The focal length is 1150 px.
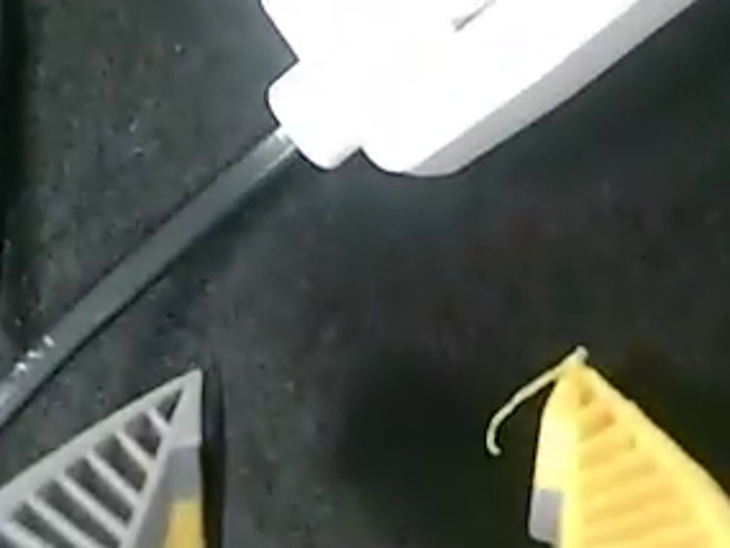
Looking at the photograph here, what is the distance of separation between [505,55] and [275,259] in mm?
51

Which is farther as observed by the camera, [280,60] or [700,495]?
[280,60]

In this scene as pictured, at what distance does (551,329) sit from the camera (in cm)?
14.6

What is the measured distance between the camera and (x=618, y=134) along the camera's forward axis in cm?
14.1

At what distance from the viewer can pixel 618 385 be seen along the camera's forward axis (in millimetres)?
143

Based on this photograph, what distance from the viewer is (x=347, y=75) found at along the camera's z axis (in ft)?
0.444

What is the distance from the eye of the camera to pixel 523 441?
0.148 meters

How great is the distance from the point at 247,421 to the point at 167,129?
44 millimetres

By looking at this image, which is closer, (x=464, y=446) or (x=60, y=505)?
(x=60, y=505)

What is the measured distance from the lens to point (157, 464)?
0.383 feet

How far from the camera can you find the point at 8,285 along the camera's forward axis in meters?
0.183

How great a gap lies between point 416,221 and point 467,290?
0.011m

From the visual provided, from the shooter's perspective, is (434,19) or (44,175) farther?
(44,175)

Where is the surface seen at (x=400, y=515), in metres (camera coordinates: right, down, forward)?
(0.005, 0.032, 0.156)

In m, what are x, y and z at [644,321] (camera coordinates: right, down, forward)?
(0.033, 0.006, 0.141)

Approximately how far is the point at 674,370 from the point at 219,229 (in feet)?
0.214

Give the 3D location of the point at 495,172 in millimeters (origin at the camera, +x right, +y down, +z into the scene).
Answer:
(17, -13, 148)

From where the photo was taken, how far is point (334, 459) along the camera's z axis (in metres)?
0.160

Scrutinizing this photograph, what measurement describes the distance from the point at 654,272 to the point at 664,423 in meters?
0.018

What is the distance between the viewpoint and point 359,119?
0.446 feet

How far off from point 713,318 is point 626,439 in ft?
0.081
